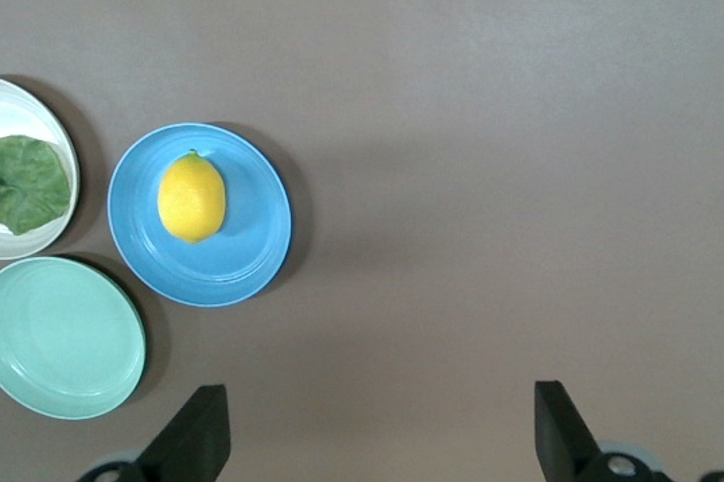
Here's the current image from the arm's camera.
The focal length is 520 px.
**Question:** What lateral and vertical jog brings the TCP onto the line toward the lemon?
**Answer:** 7.9 inches to the left, 1.0 inches up

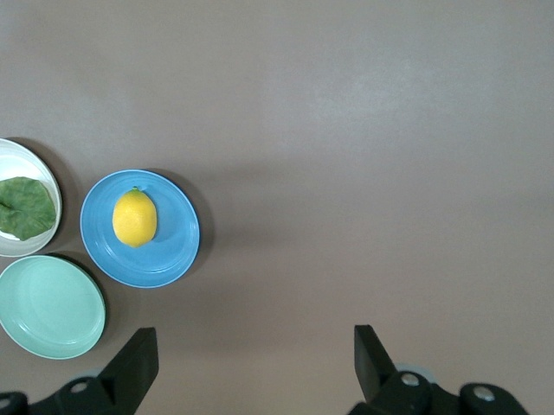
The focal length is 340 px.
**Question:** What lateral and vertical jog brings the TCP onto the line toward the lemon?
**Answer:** 7.8 inches to the left, 0.2 inches up

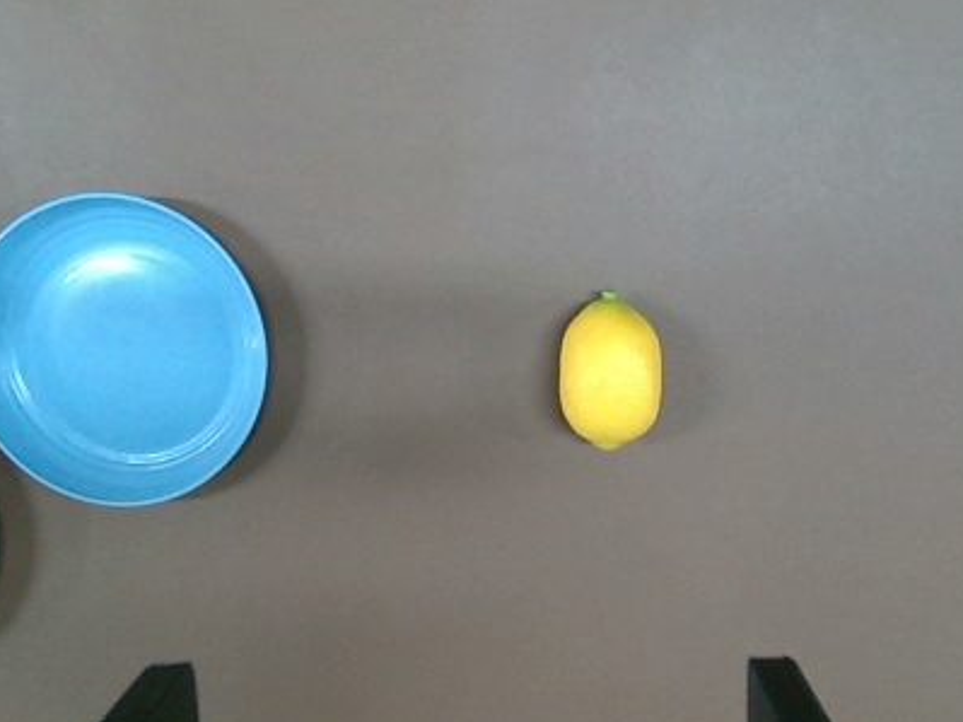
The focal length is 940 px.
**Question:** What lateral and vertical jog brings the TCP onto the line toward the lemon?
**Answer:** 2.2 inches to the right, 0.0 inches up

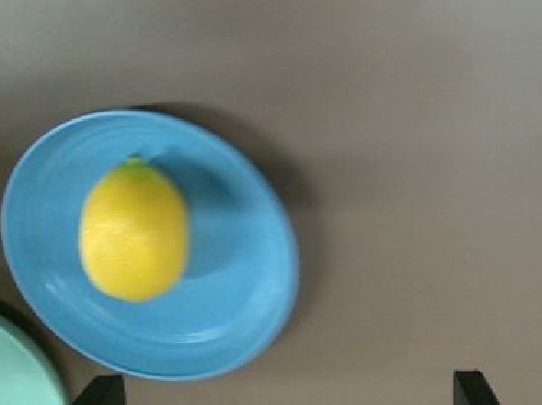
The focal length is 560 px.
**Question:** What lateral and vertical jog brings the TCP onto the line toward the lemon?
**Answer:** 3.8 inches to the left, 0.9 inches up

